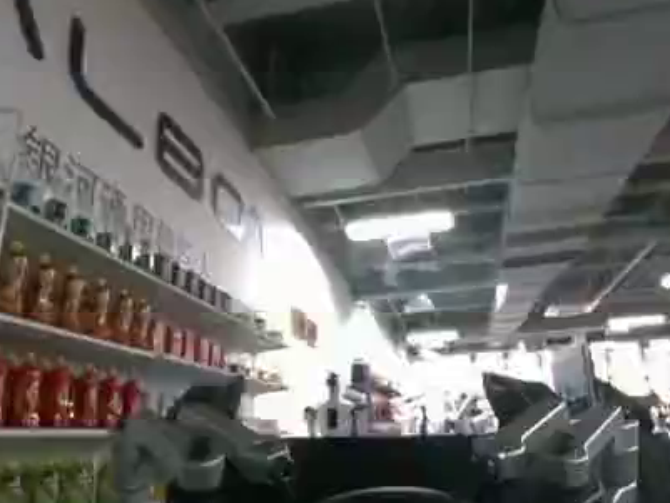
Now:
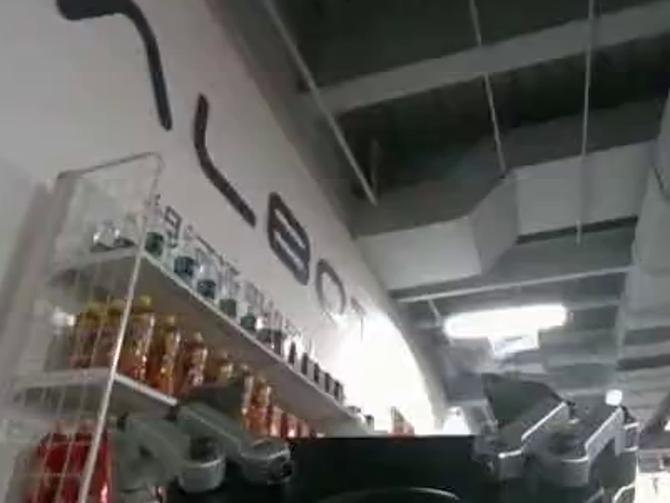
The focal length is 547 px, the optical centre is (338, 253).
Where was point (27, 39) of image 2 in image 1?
out of view
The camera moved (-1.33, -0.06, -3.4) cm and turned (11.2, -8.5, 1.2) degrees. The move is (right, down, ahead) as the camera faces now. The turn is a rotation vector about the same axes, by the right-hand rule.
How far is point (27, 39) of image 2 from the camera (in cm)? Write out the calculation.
Match in image 1: out of view, so can't triangulate
Depth by eye: about 132.1 cm
